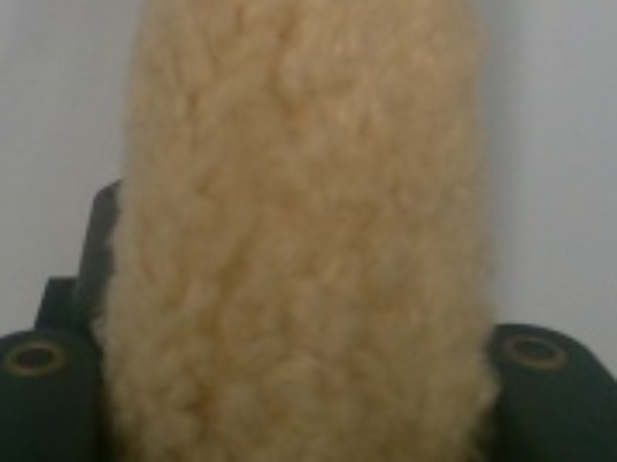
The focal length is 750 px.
Query: How far does the camera sit from the spot at (325,425)? Answer in millimeters. Return JSON.
Result: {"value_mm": 68}
Query: What distance separates the spot at (205,115) from the camera? Answer in millimeters. Return JSON.
Result: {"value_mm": 72}
Query: Estimate how far from the lens the spot at (542,401) is. Answer in millimeters. Return JSON.
Result: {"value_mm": 75}
Query: Tell me the distance from the camera to the spot at (560,449). Answer in millimeters. Return JSON.
Result: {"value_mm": 68}
